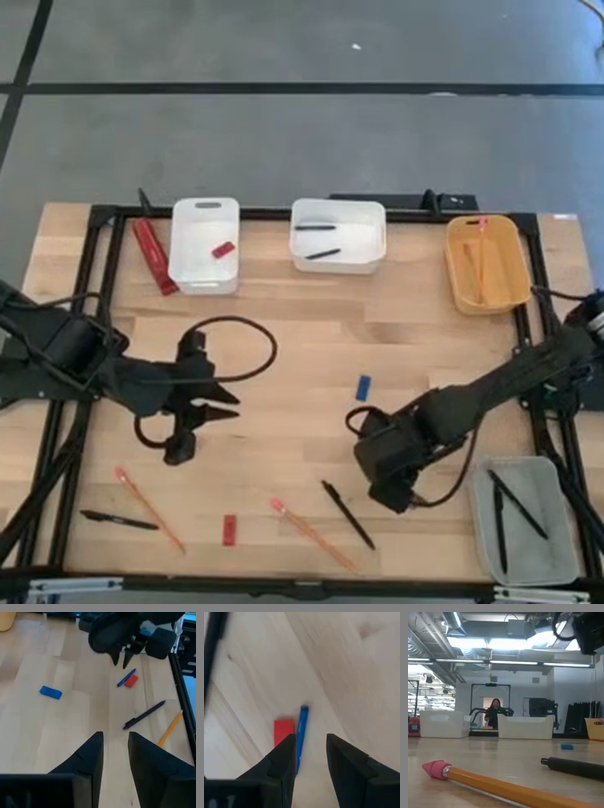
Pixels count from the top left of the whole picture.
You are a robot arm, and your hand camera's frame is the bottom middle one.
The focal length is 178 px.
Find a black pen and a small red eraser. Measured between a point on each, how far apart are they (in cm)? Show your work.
Black pen: at (207, 666), depth ~ 16.9 cm
Small red eraser: at (283, 731), depth ~ 18.4 cm
Gap across the image ~ 9.7 cm
Depth gap = 18.4 - 16.9 = 1.5 cm
Total distance = sqrt(gap across the image**2 + depth gap**2) = sqrt(9.7**2 + 1.5**2) = 9.8 cm
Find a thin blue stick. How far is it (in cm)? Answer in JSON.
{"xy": [301, 723], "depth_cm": 17.6}
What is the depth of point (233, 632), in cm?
16.1
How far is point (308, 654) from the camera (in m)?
0.16
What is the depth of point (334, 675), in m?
0.16
